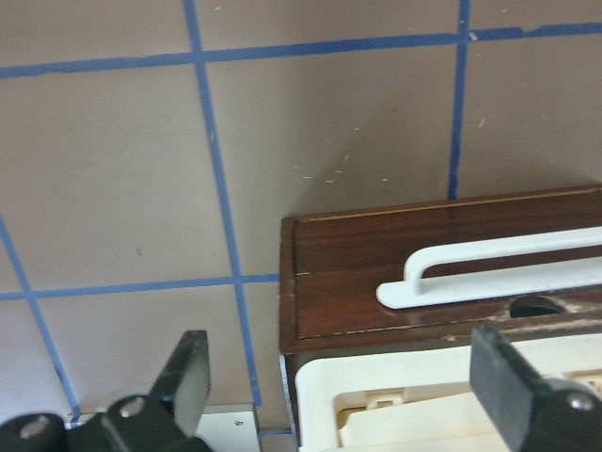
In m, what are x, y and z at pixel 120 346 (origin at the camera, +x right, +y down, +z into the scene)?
(-0.228, 0.147, 0.533)

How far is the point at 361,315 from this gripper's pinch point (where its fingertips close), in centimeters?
15.0

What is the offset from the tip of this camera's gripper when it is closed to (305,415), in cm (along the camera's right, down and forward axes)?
(-1.3, 7.0, 9.1)

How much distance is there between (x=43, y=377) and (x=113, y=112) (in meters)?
0.359

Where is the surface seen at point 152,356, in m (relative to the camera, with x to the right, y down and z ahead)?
(-0.192, 0.162, 0.542)

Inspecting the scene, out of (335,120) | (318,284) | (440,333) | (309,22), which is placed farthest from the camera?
(335,120)

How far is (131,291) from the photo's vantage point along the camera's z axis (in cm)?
50.1

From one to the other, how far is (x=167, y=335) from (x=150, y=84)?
0.956 feet

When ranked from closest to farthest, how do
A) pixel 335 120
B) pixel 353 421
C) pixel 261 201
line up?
pixel 353 421 < pixel 335 120 < pixel 261 201

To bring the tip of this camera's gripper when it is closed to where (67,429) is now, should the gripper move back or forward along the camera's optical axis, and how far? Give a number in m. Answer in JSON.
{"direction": "back", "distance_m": 0.061}

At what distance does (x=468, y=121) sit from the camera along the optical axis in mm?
429

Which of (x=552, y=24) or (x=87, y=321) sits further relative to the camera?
(x=87, y=321)

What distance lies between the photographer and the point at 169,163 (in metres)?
0.439

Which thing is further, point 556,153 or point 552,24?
point 556,153

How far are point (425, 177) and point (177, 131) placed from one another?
25.2 cm

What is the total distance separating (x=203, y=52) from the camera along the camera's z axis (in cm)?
39.6

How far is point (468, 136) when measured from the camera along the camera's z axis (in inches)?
17.15

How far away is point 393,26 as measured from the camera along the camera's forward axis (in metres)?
0.391

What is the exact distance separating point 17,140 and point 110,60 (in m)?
0.126

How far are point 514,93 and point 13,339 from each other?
0.618 m

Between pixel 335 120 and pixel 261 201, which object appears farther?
pixel 261 201

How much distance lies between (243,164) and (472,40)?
24.3 centimetres

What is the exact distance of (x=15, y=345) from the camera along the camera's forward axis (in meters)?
0.528

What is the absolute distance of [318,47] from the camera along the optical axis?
0.397m

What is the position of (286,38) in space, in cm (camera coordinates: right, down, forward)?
(-2.0, -16.7, 39.3)

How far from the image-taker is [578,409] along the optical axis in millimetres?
93

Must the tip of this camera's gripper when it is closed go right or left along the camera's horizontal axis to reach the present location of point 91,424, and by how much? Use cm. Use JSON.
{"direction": "left", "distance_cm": 6.0}
